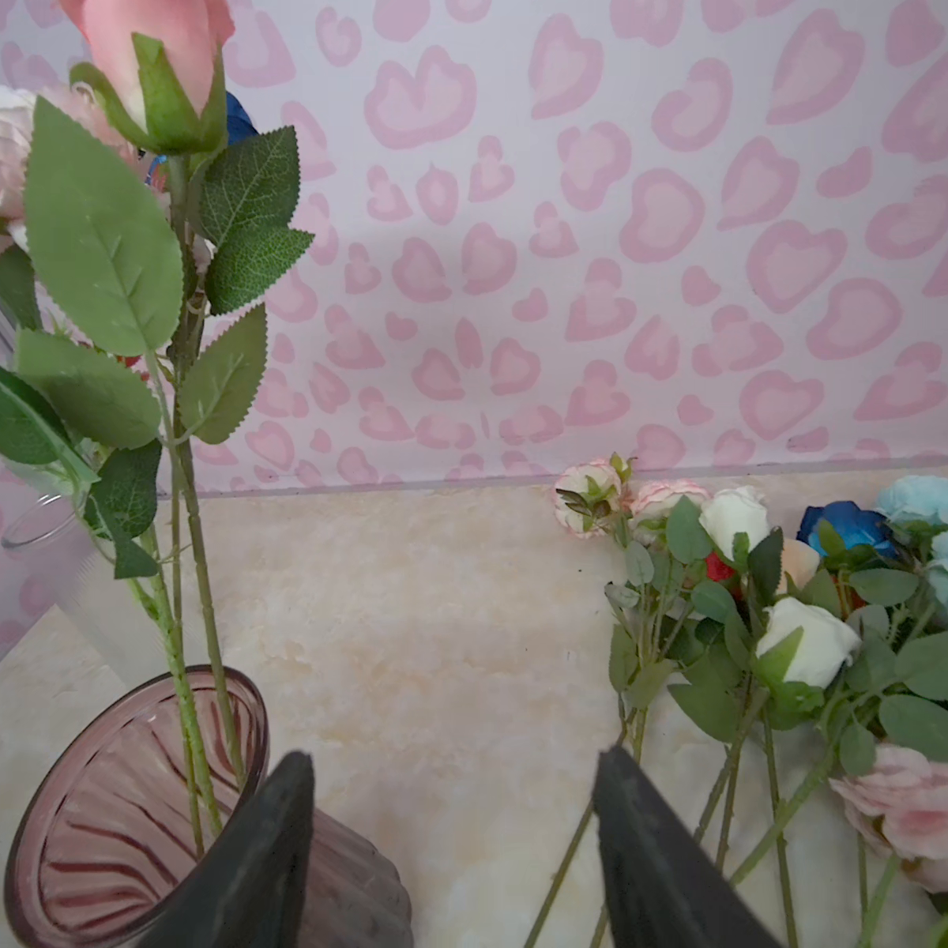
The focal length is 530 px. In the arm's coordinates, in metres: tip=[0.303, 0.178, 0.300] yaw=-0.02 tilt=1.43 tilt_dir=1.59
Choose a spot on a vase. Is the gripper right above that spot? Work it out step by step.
Vase: pixel (123, 820)
Where the gripper would land: below the image
Offset right in the image: about -0.168 m
Offset up in the image: about 0.058 m
Image right, in the arm's axes = (cos(yaw), sin(yaw)) = (cos(-0.02), sin(-0.02)) = (1.000, -0.020)
Image up, in the arm's axes = (-sin(yaw), cos(yaw)) = (0.020, 1.000)
Move = offset right * image right + offset up * image up = -0.168 * (1.000, -0.020) + 0.058 * (0.020, 1.000) = (-0.167, 0.061) m
New position = tip + move = (0.303, 0.178) + (-0.167, 0.061) = (0.136, 0.239) m
Distance to move = sqrt((-0.167)^2 + 0.061^2) = 0.178 m
Lined up (within 0.02 m)? 0.178 >= 0.02, so no
